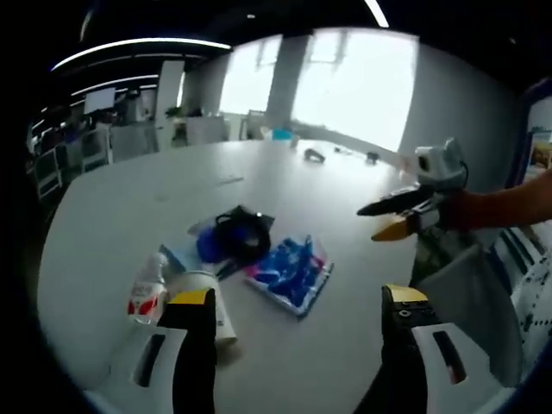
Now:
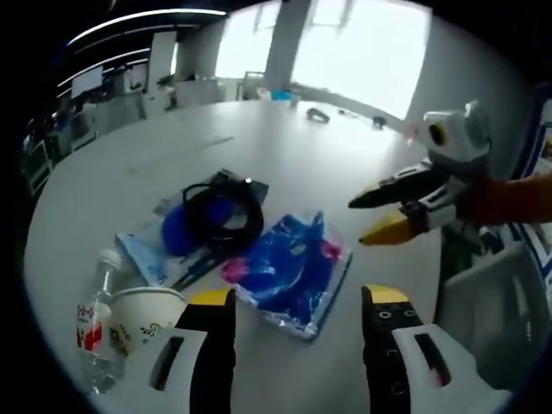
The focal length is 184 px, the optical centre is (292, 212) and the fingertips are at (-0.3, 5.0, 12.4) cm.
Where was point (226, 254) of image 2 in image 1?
[245, 263]
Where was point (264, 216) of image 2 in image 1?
[271, 239]
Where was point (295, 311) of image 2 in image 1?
[291, 298]
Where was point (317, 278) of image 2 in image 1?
[307, 279]
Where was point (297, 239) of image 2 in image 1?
[293, 254]
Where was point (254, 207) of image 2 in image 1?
[263, 233]
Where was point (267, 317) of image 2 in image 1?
[274, 297]
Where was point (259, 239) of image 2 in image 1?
[268, 253]
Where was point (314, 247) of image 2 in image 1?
[305, 259]
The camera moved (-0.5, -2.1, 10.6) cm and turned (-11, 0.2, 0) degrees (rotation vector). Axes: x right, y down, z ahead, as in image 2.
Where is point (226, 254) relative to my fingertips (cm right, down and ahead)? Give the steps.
Match in image 1: (245, 263)
Lens distortion: small
With the camera's turn undone = (245, 263) rotated by (11, -0.2, 0) degrees = (246, 226)
Parallax in y = 226 - 254 = -28 px
Pixels from centre = 226 - 212 = 14 px
Depth = (focal length * move down - pixels from centre * move ahead) / parallax = (184 * (-2.1) - 14 * 10.6) / (-28) = (-386.4 - 148.4) / (-28) = -534.8 / (-28) = 19.1 cm
Right of the camera: about -7.4 cm
Down from the camera: about 4.8 cm
Offset = (right, down, depth) - fingertips = (-7.4, 4.8, 19.1) - (-0.3, 5.0, 12.4) = (-7.1, -0.2, 6.7) cm
Would the fingertips close on that exact spot? no
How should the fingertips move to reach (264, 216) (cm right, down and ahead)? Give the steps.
Match in image 1: (271, 239)
Lens distortion: too large to triangulate
Estimated depth: about 26.1 cm
Right of the camera = (x - centre x) * depth / focal length = (264 - 292) * 26.1 / 184 = -4.0 cm
Down from the camera = (y - centre y) * depth / focal length = (216 - 212) * 26.1 / 184 = 0.6 cm
Offset = (right, down, depth) - fingertips = (-4.0, 0.6, 26.1) - (-0.3, 5.0, 12.4) = (-3.7, -4.4, 13.7) cm
Would the fingertips close on that exact spot? no
